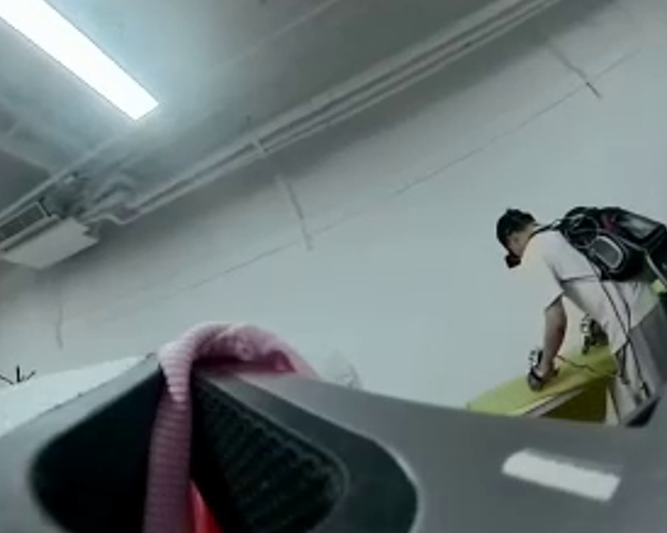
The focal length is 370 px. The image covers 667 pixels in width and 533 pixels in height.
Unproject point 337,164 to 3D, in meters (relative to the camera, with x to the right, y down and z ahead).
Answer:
(0.057, -0.834, 3.078)

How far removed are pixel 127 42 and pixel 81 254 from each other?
7.813ft

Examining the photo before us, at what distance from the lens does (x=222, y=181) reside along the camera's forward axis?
322.2 centimetres

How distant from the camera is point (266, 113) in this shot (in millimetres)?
3399

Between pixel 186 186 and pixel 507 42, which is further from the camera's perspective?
pixel 507 42

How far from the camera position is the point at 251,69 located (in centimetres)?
292.0

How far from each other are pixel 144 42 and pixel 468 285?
3017mm

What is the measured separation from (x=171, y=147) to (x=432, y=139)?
92.57 inches

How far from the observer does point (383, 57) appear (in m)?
3.186

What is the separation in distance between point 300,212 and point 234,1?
1811 millimetres

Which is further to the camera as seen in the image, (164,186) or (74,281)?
(74,281)

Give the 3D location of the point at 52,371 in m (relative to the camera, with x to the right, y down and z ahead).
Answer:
(-2.770, 1.280, 3.116)

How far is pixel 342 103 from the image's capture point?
260.3cm

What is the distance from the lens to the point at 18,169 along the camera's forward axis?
2.472m

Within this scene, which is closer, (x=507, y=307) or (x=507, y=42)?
(x=507, y=307)

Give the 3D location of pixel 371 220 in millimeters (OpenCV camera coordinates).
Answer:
(293, -346, 2951)

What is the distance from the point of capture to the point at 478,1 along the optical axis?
116.60 inches

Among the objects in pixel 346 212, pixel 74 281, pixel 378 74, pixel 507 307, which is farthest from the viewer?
pixel 74 281

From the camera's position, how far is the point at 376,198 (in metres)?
2.978

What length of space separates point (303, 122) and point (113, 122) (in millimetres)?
1789

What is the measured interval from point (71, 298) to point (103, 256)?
0.608m

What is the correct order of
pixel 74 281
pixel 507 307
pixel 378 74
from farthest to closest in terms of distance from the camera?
pixel 74 281 > pixel 507 307 > pixel 378 74

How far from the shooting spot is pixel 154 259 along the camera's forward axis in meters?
3.182
